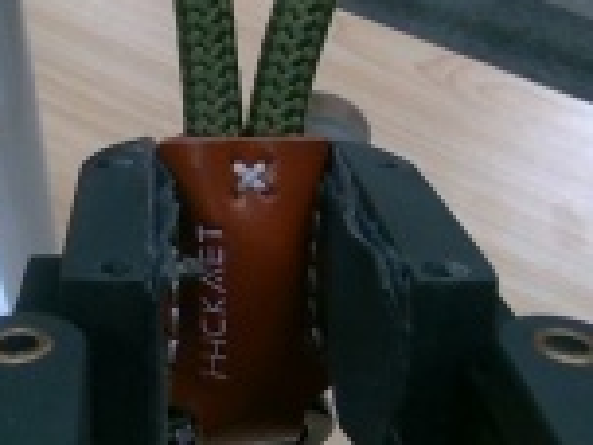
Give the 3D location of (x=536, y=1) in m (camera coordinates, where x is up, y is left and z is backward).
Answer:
(0.393, -0.418, -1.554)

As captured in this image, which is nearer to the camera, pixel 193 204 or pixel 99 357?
pixel 99 357

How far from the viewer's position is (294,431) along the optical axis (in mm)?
107

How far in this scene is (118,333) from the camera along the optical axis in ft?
0.247

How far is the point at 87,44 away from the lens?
40.9 centimetres

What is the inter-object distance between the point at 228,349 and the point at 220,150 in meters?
0.024

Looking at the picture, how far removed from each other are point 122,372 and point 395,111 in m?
0.338

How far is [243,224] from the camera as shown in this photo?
0.099m

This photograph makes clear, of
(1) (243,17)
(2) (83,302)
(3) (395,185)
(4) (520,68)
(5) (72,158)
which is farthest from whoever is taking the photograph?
(4) (520,68)

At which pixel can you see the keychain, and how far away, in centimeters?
[247, 267], 10.0 centimeters

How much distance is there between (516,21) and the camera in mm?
1519

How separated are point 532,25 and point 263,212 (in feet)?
4.952

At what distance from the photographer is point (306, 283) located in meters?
0.103

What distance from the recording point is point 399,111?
40.3 cm

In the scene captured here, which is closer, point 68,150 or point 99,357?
point 99,357

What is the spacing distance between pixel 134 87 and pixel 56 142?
4.9cm

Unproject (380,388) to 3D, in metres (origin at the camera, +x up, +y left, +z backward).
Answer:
(-0.016, -0.008, -0.084)

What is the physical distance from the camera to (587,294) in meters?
0.351
